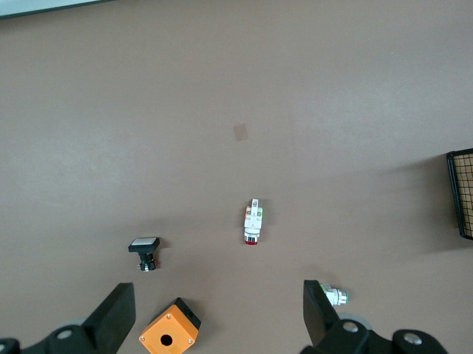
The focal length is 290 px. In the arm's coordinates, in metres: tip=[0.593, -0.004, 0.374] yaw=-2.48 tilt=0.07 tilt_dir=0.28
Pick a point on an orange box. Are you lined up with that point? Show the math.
Orange box: pixel (171, 332)
Where the gripper would land: (246, 200)
Gap right in the image ≈ -0.131 m
Gap up in the image ≈ -0.221 m
Image right, in the arm's axes = (cos(yaw), sin(yaw)) = (cos(-2.48), sin(-2.48)) = (-0.789, -0.614)
Image up, in the arm's axes = (-sin(yaw), cos(yaw)) = (0.614, -0.789)
Move = gap right × image right + gap up × image up = -0.131 × (-0.789, -0.614) + (-0.221) × (0.614, -0.789) = (-0.032, 0.255) m
Target = tip + move = (0.593, -0.004) + (-0.032, 0.255) = (0.561, 0.251) m
Distance to move = √((-0.032)² + 0.255²) = 0.257 m
Lined up (within 0.02 m)? 0.257 ≥ 0.02, so no
